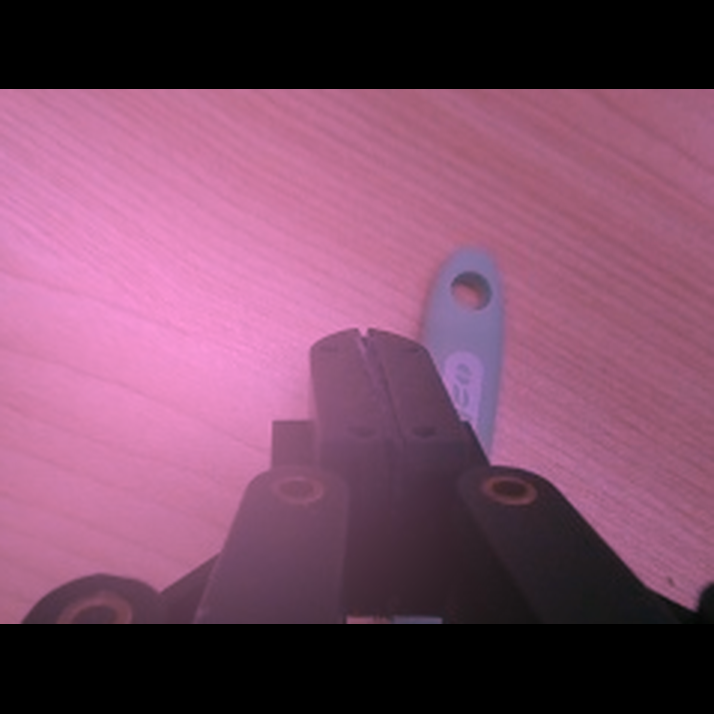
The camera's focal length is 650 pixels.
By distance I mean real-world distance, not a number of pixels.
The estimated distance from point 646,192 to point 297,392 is 3.2 in.
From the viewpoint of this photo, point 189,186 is 4.9 in away.
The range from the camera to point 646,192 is 5.4 in.
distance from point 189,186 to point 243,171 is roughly 0.4 in
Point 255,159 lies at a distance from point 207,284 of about 1.1 in.
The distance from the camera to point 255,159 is 5.0 in.
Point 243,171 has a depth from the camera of 4.9 in.
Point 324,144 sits 5.1 in from the camera.
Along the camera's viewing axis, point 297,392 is 4.7 in out.
